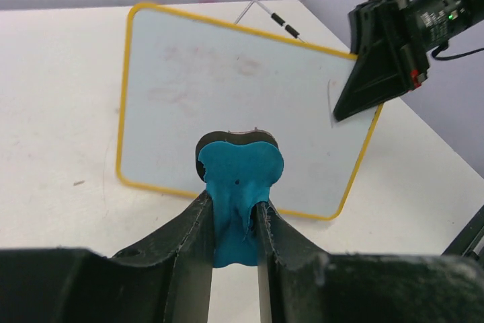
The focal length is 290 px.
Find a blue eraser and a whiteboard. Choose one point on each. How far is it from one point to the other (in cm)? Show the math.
Blue eraser: at (242, 166), depth: about 12.3 cm
Whiteboard: at (222, 77), depth: about 31.7 cm
Offset across the image: about 9.9 cm
Depth offset = 31.7 - 12.3 = 19.4 cm
Straight-line distance = sqrt(offset across the image^2 + depth offset^2) = sqrt(9.9^2 + 19.4^2) = 21.8 cm
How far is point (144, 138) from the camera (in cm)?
34.3
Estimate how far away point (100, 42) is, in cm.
49.9
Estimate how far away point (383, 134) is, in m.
0.603
